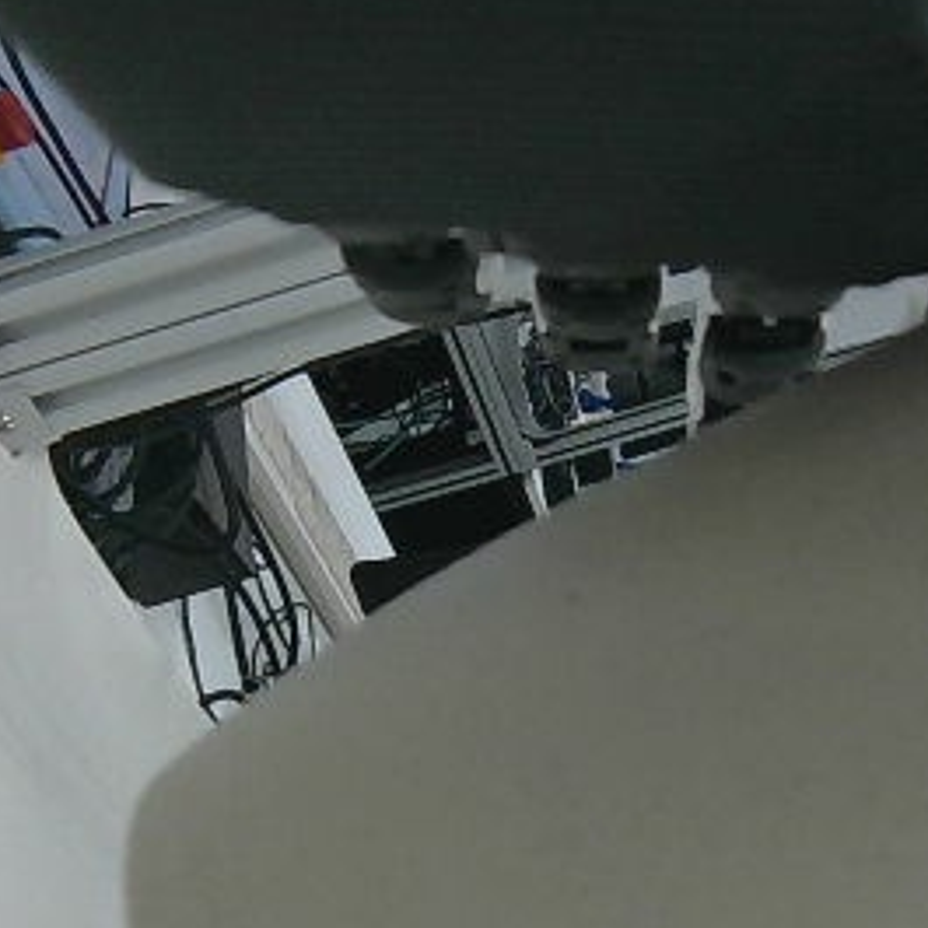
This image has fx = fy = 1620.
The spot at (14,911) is zero inches above the table.
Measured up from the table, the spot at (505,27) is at eleven inches.
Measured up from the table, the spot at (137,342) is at three inches.
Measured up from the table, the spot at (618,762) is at ten inches.
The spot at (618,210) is eleven inches above the table.
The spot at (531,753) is ten inches above the table.
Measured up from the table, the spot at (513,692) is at ten inches.
